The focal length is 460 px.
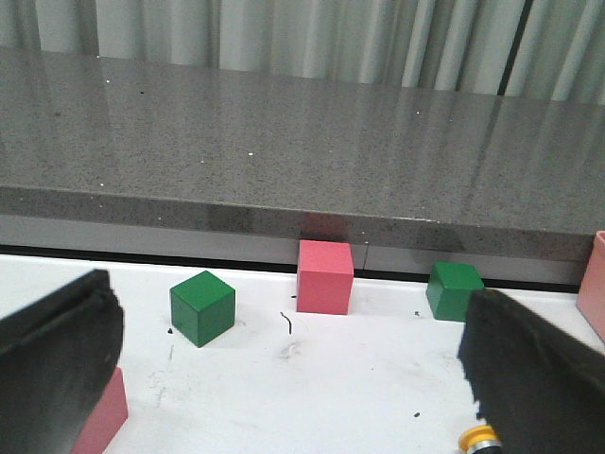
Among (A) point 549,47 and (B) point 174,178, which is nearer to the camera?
(B) point 174,178

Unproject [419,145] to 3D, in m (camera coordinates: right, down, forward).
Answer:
(0.188, -0.099, 0.755)

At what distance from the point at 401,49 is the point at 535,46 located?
0.30 m

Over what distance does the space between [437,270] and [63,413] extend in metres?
0.50

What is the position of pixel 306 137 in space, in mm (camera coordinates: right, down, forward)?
(5, -109, 739)

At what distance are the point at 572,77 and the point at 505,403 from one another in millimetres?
1208

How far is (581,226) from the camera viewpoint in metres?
0.56

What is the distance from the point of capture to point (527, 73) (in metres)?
1.09

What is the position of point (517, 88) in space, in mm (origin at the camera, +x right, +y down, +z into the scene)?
(505, -277, 1102)

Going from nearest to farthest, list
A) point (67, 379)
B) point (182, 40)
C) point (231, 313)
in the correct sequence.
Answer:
point (67, 379) → point (231, 313) → point (182, 40)

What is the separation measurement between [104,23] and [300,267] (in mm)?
827

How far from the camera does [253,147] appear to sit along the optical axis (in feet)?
2.26

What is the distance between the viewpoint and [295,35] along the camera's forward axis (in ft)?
3.46

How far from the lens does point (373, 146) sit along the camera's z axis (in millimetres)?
732

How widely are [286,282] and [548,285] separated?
0.34m

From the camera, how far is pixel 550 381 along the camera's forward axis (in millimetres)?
74

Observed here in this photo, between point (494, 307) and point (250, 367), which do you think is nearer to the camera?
point (494, 307)

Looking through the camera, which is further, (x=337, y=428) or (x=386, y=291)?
(x=386, y=291)

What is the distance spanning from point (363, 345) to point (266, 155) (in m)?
0.30

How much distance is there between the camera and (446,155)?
2.380ft

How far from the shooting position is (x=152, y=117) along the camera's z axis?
0.75m

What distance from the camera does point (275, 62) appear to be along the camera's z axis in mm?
1112

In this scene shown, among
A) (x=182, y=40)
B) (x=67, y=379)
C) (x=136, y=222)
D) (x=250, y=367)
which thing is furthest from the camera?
(x=182, y=40)
